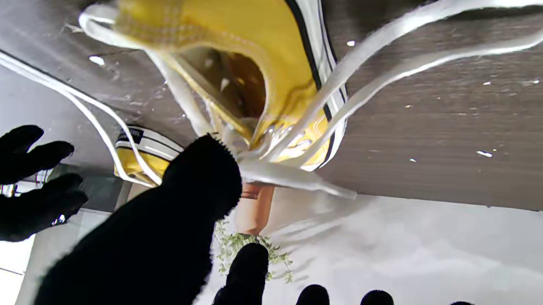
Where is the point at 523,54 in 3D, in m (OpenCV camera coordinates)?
(0.136, -0.053, 0.159)

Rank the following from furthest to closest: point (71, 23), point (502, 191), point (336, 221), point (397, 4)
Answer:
1. point (336, 221)
2. point (502, 191)
3. point (71, 23)
4. point (397, 4)

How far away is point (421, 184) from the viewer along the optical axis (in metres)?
0.403

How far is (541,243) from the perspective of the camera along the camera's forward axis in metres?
0.395

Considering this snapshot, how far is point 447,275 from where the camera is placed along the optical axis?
16.80 inches

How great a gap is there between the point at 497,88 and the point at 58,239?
101.0 centimetres

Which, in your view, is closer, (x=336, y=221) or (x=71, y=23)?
(x=71, y=23)

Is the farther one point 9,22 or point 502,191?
point 502,191

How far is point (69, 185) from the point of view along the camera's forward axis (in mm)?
253

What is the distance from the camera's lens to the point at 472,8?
139mm

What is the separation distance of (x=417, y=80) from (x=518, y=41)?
2.26 inches

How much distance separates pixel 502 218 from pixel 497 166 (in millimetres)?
187

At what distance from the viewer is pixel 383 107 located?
0.796 feet

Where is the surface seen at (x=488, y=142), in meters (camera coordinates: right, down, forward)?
(0.195, -0.009, 0.260)

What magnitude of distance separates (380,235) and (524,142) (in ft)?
0.953

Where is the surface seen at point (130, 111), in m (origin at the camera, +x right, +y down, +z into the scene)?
(-0.169, -0.048, 0.379)

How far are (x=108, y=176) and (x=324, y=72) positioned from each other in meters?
0.792

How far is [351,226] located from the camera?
517 millimetres

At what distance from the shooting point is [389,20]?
0.522ft

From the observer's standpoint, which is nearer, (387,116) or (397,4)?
(397,4)

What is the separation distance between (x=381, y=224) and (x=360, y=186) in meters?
0.080

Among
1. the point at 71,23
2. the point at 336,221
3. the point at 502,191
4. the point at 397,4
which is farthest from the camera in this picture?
the point at 336,221

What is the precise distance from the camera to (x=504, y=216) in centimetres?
42.7
